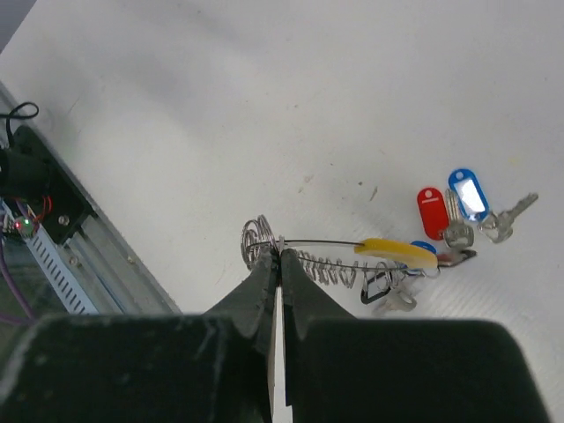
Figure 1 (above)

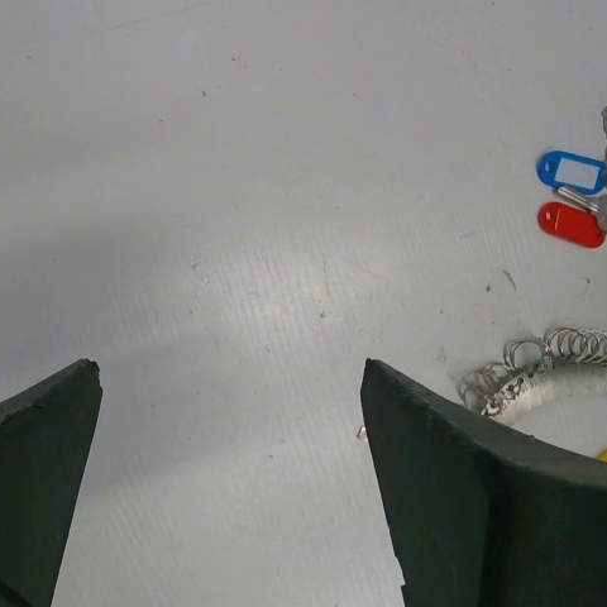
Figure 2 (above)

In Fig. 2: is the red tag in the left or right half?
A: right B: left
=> A
